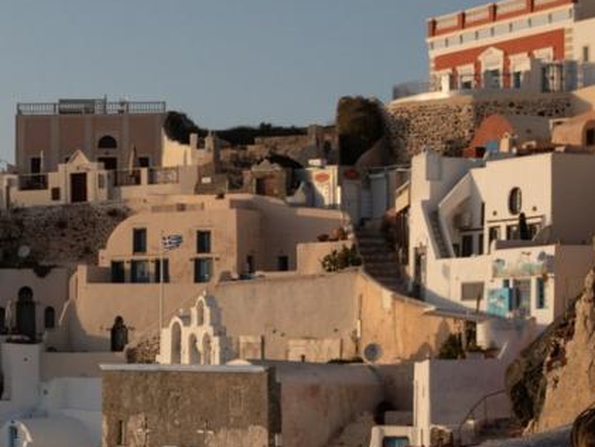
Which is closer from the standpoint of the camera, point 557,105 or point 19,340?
point 19,340

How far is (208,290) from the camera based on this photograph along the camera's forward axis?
31573mm

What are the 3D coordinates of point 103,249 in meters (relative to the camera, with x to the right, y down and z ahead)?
(-4.07, 0.54, 37.55)

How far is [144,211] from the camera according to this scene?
39620 millimetres

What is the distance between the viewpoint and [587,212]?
1079 inches

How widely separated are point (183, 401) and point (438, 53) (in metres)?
29.3

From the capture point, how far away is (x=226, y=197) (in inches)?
1484

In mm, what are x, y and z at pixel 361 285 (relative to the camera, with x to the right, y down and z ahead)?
(1026, 1002, 29242)

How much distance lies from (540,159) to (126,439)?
749 cm

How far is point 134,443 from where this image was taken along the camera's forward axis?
1005 inches

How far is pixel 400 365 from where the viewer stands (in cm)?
2508

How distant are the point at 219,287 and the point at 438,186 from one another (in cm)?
430

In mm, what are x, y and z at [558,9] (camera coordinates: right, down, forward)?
(6740, -5525, 47716)

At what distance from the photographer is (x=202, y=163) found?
43634mm

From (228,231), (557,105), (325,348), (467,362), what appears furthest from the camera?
(557,105)

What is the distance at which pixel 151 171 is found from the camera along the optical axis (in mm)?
42352

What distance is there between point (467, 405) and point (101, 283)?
14.3m

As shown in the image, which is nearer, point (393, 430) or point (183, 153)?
point (393, 430)

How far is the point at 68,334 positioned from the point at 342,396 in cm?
1226

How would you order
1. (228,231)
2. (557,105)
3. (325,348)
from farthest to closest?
1. (557,105)
2. (228,231)
3. (325,348)

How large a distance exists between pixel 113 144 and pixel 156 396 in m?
22.6

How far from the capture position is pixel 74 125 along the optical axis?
46.9 metres

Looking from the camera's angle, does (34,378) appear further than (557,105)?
No
